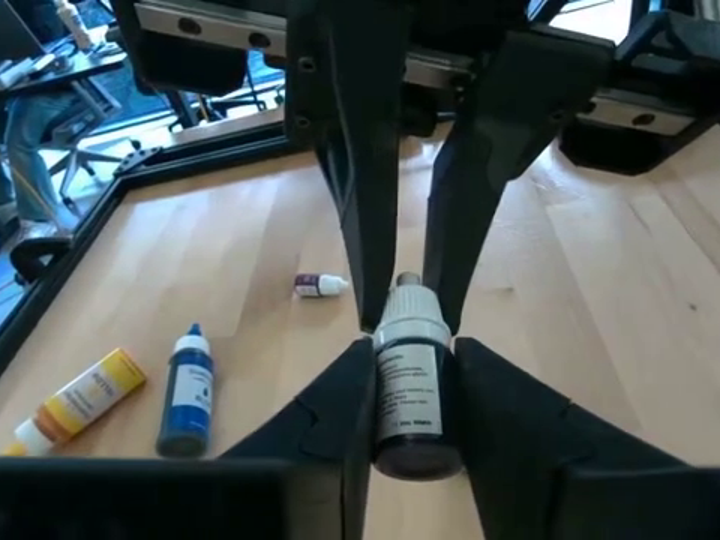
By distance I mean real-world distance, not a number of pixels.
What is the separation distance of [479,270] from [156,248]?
0.37 metres

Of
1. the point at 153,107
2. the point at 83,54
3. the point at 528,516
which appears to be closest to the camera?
the point at 528,516

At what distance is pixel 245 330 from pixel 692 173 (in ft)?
1.40

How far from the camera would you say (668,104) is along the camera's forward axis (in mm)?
151

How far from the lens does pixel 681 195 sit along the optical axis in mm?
422

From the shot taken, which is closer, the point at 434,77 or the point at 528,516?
the point at 528,516

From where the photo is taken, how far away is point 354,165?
124 millimetres

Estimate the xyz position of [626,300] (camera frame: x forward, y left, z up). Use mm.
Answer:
(354, -194, -22)

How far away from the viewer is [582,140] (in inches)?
7.26

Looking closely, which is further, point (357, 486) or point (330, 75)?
point (330, 75)

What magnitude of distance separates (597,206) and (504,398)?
41.7cm

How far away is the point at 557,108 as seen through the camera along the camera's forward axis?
135mm

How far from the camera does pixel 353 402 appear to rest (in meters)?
0.07

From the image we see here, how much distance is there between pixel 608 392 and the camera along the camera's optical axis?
0.30 m

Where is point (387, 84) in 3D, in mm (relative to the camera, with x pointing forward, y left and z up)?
(123, -7, 47)

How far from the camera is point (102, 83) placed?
2806 millimetres

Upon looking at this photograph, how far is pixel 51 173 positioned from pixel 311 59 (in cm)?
322.8

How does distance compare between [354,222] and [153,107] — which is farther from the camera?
[153,107]

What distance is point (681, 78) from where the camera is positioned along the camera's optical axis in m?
0.14

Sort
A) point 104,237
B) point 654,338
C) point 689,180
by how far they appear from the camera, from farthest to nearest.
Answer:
point 104,237
point 689,180
point 654,338

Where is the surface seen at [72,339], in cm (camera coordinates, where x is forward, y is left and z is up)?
(47.4, 28.5, -6.9)

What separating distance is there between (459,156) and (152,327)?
404 millimetres

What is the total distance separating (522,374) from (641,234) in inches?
14.84
